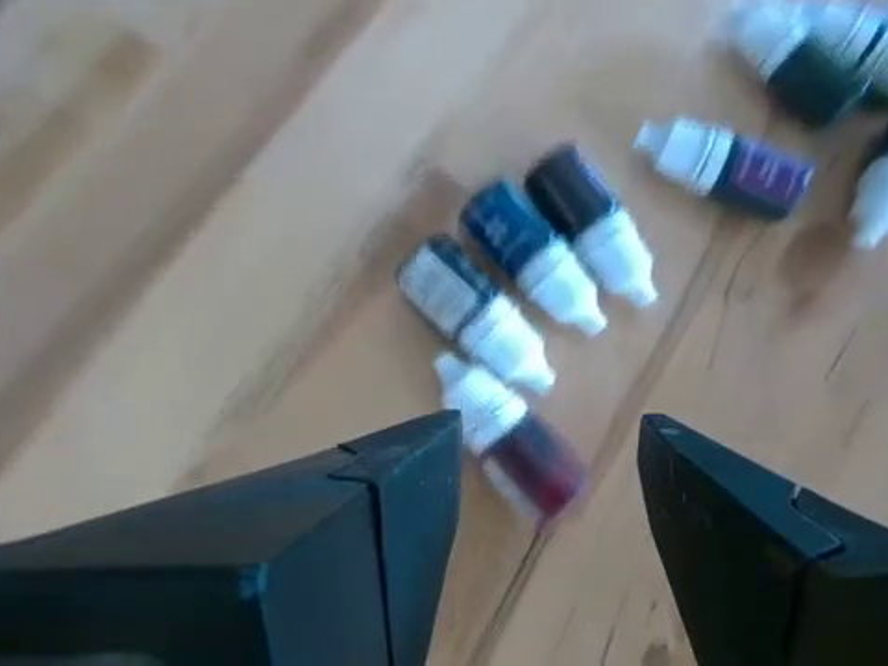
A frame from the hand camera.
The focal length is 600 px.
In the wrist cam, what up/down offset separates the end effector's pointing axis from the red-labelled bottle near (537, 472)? Down by 2.8 centimetres.
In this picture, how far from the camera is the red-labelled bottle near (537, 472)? 14.8 centimetres.
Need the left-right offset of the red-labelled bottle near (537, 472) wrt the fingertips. Left by 0.2 centimetres.
